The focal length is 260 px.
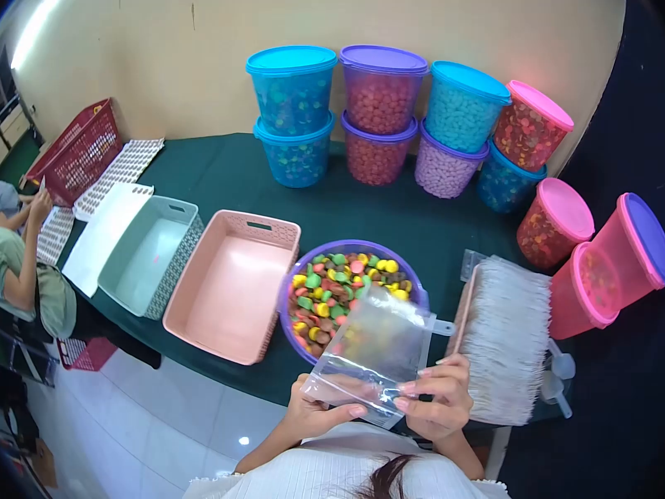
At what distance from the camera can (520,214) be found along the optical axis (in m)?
0.622

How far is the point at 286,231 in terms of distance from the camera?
578 mm

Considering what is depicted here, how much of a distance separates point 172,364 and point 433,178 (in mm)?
1443

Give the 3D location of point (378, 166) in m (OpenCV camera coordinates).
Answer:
(0.126, -0.224, 0.656)

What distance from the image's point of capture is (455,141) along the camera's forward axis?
0.536 metres

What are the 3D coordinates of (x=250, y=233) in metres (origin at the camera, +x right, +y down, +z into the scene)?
(-0.206, -0.039, 0.617)

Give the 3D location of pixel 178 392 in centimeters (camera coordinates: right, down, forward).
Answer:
(-84.1, 79.4, 105.1)

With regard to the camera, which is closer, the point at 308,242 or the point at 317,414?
the point at 317,414

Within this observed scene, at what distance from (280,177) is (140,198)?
56.4 centimetres

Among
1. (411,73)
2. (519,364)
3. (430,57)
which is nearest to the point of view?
(519,364)

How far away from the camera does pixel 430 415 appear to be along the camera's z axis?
0.169 metres

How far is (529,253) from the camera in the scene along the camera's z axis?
569 mm

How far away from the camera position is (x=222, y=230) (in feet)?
2.024

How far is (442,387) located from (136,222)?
788mm

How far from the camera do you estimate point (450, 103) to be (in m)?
0.462

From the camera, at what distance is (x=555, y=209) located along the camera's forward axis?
437mm

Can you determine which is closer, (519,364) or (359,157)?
(519,364)

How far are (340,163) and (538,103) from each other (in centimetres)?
62.6

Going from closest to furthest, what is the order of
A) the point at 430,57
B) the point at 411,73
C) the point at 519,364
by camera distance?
the point at 519,364
the point at 411,73
the point at 430,57

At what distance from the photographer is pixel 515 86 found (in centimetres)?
41.1

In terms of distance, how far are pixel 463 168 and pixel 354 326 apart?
1.629 ft

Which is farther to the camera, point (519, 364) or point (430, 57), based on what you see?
point (430, 57)

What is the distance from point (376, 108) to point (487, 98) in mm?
261
